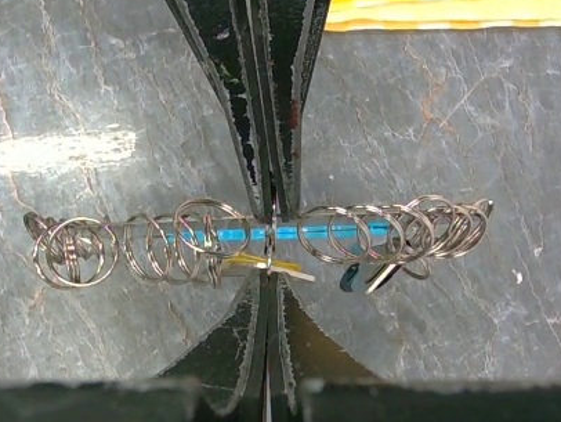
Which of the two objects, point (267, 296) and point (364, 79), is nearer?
point (267, 296)

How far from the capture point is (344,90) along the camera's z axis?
377 mm

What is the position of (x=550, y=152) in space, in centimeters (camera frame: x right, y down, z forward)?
(20.4, -4.4, 40.8)

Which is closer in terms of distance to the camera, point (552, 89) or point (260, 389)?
point (260, 389)

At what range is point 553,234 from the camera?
39.8cm

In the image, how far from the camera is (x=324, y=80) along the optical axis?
14.73 inches

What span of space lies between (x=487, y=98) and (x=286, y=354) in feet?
1.189

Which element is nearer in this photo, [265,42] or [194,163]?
[265,42]

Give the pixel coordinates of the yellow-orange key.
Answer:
(292, 273)

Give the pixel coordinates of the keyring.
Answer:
(170, 241)

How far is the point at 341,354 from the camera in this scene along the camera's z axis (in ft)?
0.303

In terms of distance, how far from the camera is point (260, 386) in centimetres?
8.0

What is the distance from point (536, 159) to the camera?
404mm

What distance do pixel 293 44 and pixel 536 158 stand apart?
346mm

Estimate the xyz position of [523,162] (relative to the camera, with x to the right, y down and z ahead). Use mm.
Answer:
(180, -36, 401)

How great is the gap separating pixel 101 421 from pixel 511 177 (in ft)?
1.341

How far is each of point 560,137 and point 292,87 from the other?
1.186 feet

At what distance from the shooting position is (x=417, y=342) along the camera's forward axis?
14.29 inches

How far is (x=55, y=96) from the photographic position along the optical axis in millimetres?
332
